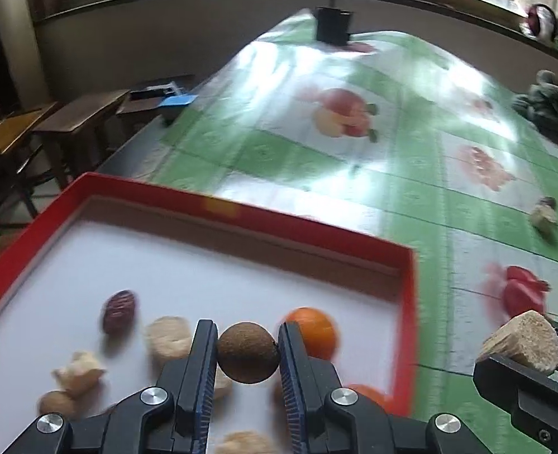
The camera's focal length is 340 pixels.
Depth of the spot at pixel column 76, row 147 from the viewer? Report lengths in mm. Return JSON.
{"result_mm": 1112}
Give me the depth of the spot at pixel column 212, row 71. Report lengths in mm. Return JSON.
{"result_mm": 1406}
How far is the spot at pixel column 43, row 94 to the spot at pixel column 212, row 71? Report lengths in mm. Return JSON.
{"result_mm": 946}
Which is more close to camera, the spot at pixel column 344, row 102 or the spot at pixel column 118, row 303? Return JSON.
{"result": "spot at pixel column 118, row 303"}
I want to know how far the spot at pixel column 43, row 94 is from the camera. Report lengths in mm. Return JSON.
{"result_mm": 1422}
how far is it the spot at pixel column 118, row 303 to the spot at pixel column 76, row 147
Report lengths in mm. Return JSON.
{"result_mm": 1198}
